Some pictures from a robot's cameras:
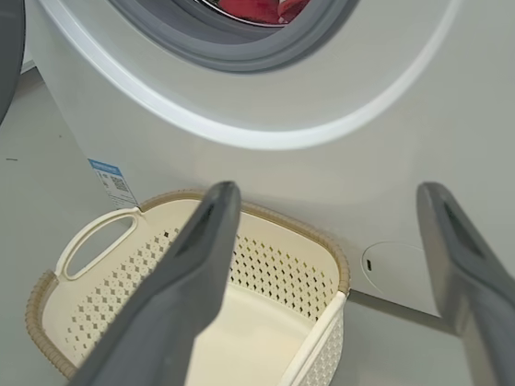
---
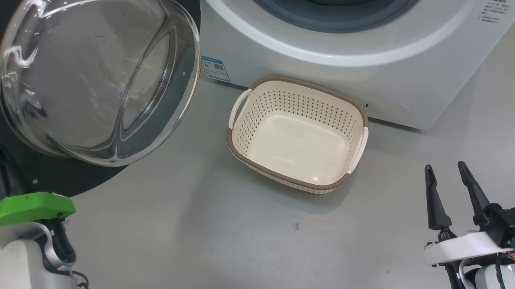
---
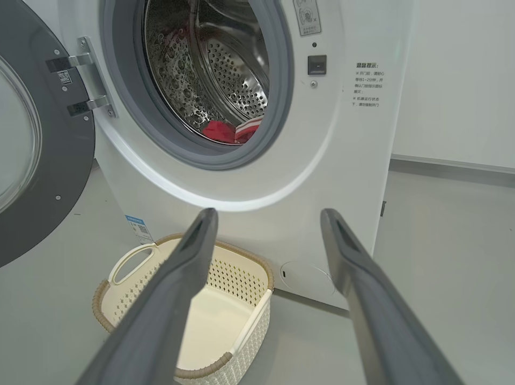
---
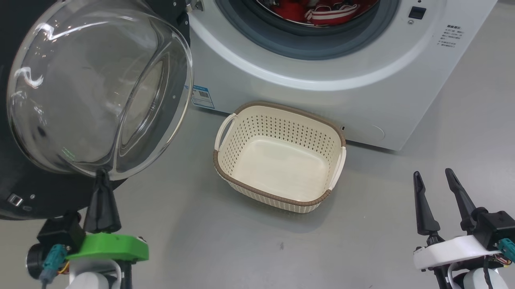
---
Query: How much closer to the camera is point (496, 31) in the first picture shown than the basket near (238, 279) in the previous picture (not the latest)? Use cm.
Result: 26.2
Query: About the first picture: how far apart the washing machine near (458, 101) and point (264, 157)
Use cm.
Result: 19.7
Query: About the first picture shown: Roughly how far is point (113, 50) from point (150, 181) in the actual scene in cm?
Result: 16.5
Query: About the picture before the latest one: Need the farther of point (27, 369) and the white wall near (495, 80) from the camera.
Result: white wall near (495, 80)
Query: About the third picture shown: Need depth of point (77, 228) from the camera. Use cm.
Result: 84.5
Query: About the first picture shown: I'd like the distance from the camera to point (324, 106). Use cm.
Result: 39.6
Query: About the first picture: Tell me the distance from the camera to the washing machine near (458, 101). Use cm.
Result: 31.4
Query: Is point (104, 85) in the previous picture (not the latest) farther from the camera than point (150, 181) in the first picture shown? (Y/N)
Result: N
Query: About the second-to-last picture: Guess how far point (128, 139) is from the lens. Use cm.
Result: 51.2
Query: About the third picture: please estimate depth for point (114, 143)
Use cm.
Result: 51.0
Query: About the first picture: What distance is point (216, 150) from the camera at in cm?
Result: 48.3
